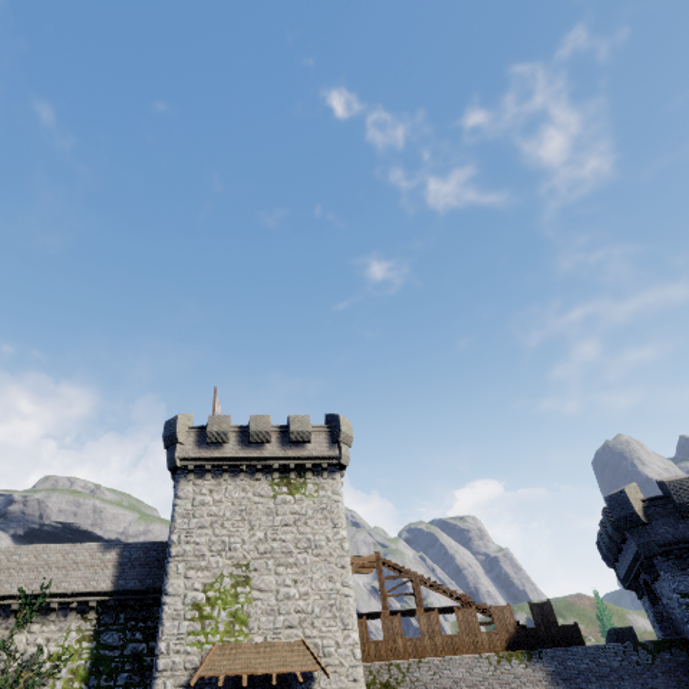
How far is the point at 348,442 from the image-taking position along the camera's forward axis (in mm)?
29317

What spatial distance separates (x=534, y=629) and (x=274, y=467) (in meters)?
16.2

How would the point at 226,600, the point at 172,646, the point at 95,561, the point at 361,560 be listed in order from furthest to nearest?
the point at 361,560, the point at 95,561, the point at 226,600, the point at 172,646

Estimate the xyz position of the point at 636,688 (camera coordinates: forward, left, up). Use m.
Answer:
(23.12, -13.49, -16.40)

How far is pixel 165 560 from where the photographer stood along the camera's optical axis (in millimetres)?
23540

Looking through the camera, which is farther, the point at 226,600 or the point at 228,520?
the point at 228,520

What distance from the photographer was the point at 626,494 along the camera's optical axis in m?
26.0

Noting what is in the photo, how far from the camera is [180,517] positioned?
81.0 ft

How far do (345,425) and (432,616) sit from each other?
11.5m

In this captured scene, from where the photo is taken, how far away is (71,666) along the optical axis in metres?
21.9

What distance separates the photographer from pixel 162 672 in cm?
2029

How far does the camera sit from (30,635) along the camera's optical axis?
22300mm

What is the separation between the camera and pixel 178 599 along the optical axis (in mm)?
22232

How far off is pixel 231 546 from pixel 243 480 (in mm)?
3734

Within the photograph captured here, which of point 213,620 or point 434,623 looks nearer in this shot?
point 213,620

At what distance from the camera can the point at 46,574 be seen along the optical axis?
2370cm

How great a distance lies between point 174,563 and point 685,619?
25.0 m

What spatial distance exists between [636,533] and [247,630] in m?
20.5

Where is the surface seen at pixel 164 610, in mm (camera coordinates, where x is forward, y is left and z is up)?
(21834, 9107, -13419)

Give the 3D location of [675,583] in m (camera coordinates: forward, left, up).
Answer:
(24.14, -15.81, -11.84)

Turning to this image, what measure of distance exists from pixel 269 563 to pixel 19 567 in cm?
1403

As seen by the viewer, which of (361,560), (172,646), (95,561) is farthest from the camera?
(361,560)

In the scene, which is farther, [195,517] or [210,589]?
[195,517]
